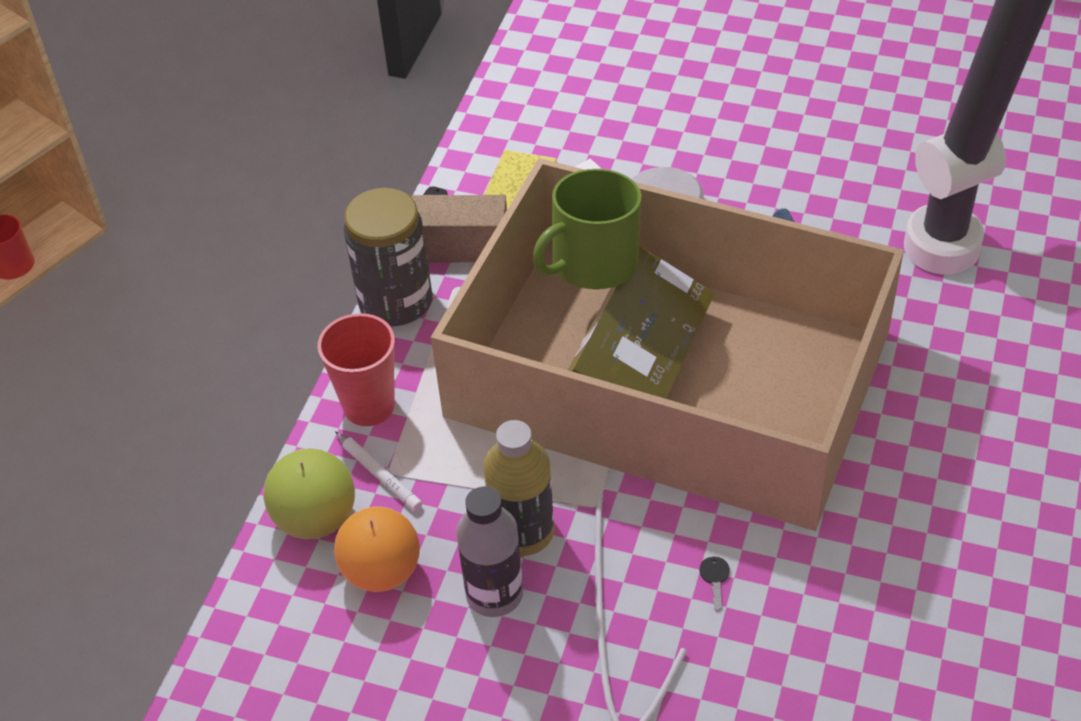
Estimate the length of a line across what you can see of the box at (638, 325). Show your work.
Actual span ~ 9.6 cm
Endpoints: (600, 306), (687, 350)
Apparent span = sqrt((687 - 600)**2 + (350 - 306)**2) = 97 px
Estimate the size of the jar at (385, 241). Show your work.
Actual span ~ 14.4 cm
Endpoints: (375, 189), (402, 324)
Apparent span = sqrt((402 - 375)**2 + (324 - 189)**2) = 138 px
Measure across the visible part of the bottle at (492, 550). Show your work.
Actual span ~ 5.1 cm
Endpoints: (459, 555), (518, 547)
Apparent span = sqrt((518 - 459)**2 + (555 - 547)**2) = 60 px
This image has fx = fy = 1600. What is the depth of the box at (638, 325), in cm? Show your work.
Distance = focal length * actual span / apparent span = 1600 * 9.6 / 97 = 158.4 cm
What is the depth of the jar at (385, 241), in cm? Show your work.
Distance = focal length * actual span / apparent span = 1600 * 14.4 / 138 = 167.0 cm
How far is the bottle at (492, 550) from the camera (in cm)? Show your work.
Distance = focal length * actual span / apparent span = 1600 * 5.1 / 60 = 136.0 cm
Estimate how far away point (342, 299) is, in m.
2.91
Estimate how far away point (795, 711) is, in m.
1.36
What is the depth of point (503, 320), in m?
1.65
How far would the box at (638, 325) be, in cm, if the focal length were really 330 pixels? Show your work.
Distance = focal length * actual span / apparent span = 330 * 9.6 / 97 = 32.7 cm
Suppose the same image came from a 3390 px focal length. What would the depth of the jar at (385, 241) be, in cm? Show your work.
Distance = focal length * actual span / apparent span = 3390 * 14.4 / 138 = 353.7 cm
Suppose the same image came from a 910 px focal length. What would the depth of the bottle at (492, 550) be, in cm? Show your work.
Distance = focal length * actual span / apparent span = 910 * 5.1 / 60 = 77.3 cm
